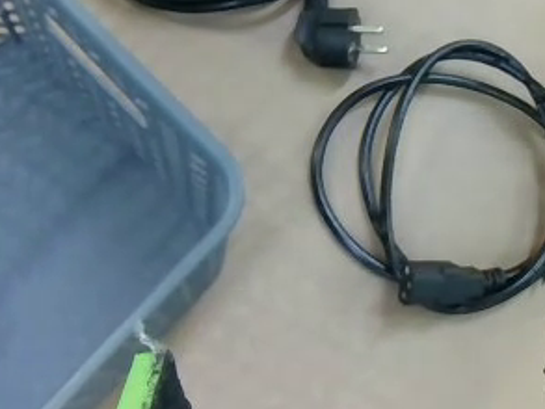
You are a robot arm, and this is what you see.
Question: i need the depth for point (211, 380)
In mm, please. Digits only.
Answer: 359

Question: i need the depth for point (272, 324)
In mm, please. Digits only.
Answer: 367

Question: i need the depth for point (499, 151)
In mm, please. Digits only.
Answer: 395

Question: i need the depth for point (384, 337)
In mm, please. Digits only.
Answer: 366

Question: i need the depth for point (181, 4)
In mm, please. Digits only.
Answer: 402

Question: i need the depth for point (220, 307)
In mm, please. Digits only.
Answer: 369

